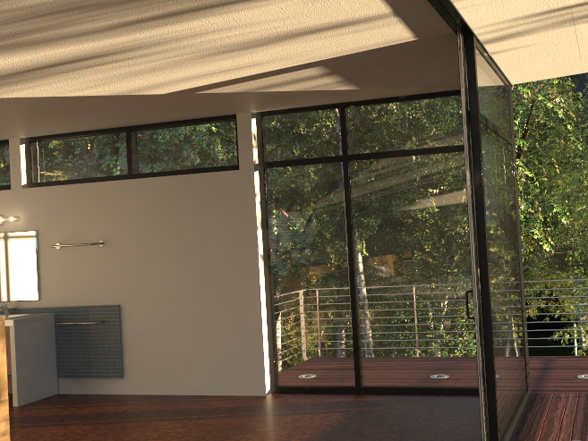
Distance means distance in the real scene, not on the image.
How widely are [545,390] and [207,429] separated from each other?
2.69m

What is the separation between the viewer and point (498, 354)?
4.71 meters

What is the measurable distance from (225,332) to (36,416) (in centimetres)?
168

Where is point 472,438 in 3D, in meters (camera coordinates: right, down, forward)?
(1.14, 1.41, 5.03)

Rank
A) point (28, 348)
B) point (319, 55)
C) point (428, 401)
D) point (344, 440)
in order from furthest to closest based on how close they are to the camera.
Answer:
point (28, 348)
point (428, 401)
point (344, 440)
point (319, 55)

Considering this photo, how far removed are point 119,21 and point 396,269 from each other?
3767 mm

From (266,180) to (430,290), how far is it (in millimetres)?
1750

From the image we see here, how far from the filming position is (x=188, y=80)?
4464 millimetres

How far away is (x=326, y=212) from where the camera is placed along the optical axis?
6.81m

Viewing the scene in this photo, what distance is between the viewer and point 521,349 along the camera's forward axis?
5.83m

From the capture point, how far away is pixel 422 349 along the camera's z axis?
21.3 ft

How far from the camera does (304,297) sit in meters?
6.89

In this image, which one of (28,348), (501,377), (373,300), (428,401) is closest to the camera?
(501,377)

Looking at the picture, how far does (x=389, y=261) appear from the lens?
6.60m

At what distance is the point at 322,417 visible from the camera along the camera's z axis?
234 inches

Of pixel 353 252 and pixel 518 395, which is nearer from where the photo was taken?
pixel 518 395

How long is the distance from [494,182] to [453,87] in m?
1.28

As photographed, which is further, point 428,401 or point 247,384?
point 247,384

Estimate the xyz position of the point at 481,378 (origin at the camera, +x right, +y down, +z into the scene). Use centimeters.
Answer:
(106, 90, 445)

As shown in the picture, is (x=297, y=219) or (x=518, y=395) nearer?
(x=518, y=395)

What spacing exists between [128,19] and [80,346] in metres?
4.86

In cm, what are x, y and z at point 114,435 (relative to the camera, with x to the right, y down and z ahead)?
(-130, 156, 588)

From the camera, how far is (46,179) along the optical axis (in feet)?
25.9
